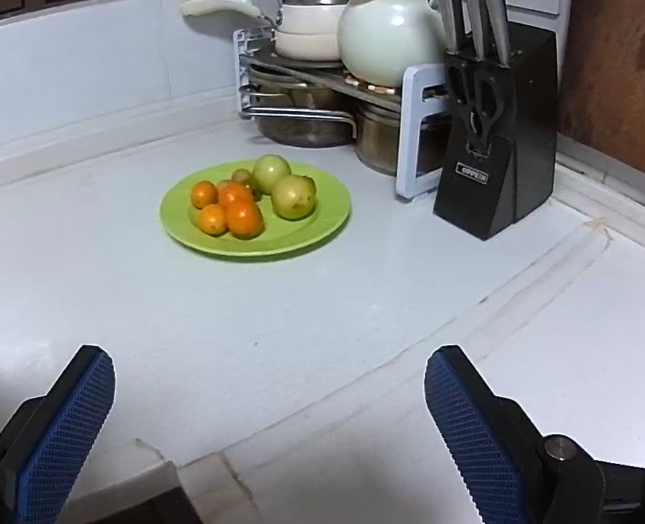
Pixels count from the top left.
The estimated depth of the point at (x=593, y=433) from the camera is 30.3 cm.
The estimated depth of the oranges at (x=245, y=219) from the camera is 48.2 cm.
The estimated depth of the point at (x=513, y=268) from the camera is 47.3 cm.
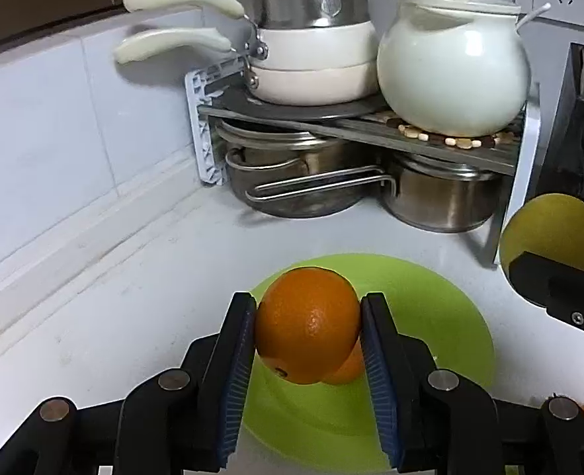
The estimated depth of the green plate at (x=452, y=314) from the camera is 33.6 cm.
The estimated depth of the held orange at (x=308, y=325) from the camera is 10.9 cm.
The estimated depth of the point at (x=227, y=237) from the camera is 47.6 cm.
